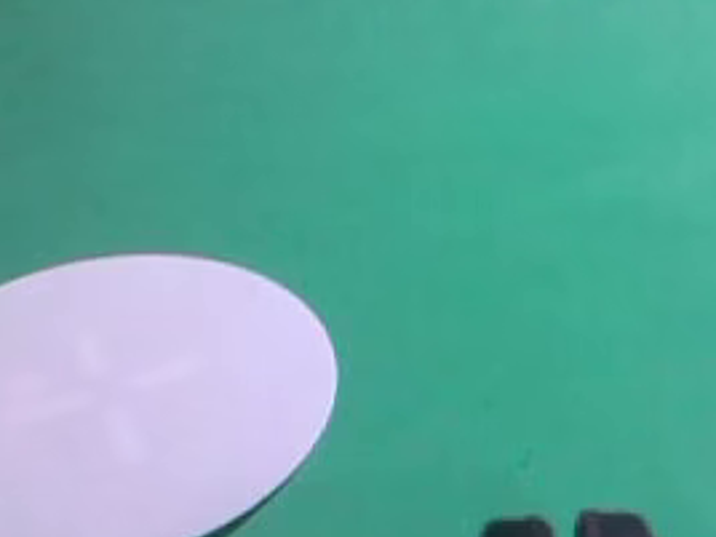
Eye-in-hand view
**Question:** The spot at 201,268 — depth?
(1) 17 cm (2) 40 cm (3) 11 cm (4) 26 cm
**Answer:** (2)

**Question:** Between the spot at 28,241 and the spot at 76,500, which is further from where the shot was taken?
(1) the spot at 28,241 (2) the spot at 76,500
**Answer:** (1)

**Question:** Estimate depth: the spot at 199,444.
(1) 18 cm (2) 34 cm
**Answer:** (2)

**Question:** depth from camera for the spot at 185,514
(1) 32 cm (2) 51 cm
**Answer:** (1)

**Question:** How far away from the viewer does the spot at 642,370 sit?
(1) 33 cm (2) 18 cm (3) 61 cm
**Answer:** (1)

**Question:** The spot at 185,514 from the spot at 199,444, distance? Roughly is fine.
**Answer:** 2 cm

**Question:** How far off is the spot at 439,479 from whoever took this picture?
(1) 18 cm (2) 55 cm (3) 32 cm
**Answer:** (3)

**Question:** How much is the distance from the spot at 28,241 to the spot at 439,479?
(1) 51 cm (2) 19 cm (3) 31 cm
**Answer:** (2)

